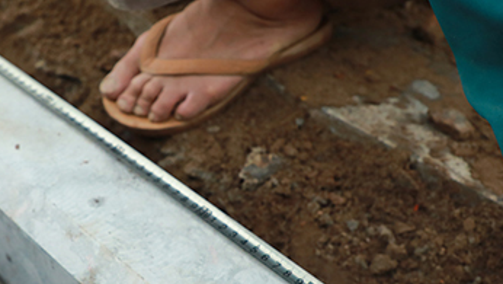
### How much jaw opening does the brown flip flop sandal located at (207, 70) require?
~10.5 centimeters

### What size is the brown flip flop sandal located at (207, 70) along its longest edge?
~23.4 centimeters

